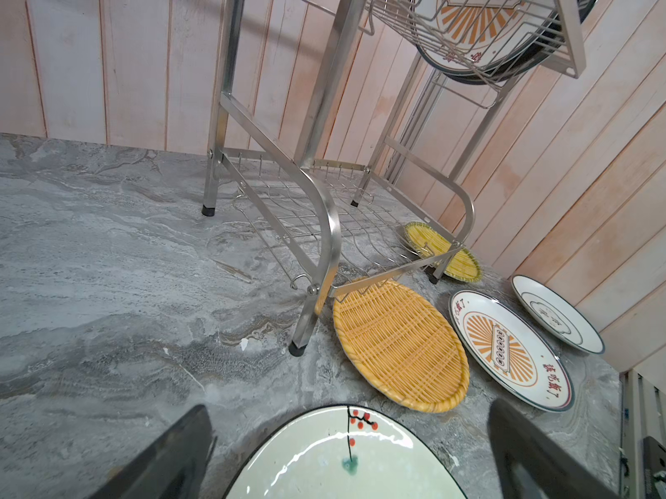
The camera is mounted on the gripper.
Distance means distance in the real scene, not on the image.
Measured point to point, the spot at (508, 268) and the spot at (653, 72) are 17.1 inches apart.
When the spot at (214, 65) and the spot at (396, 433) are compared by distance to the camera, the closer is the spot at (396, 433).
The spot at (653, 72) has a depth from the camera of 19.8 inches.
The distance between the lens and the spot at (73, 381) is 8.0 inches.
The spot at (252, 211) appears at a camera distance of 17.6 inches.
Between the spot at (352, 219) and the spot at (508, 268), the object deeper in the scene is the spot at (508, 268).
The estimated distance from the spot at (396, 433) to the spot at (352, 219) is 15.1 inches.
